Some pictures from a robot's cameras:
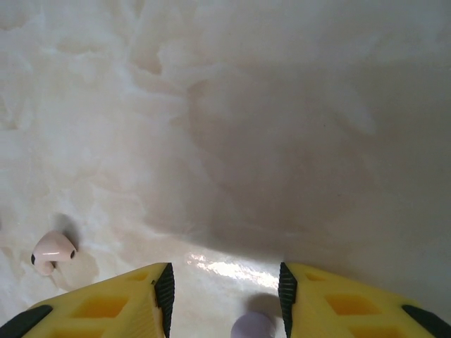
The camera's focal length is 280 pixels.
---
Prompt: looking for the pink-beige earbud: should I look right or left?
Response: left

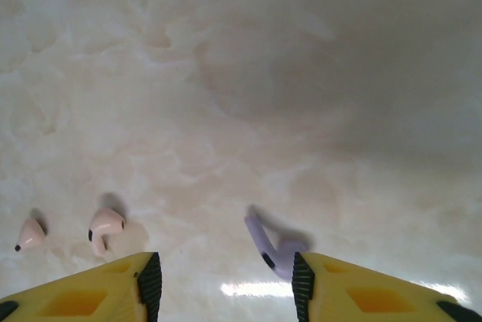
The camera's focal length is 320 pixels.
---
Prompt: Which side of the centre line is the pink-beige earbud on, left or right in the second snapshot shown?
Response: left

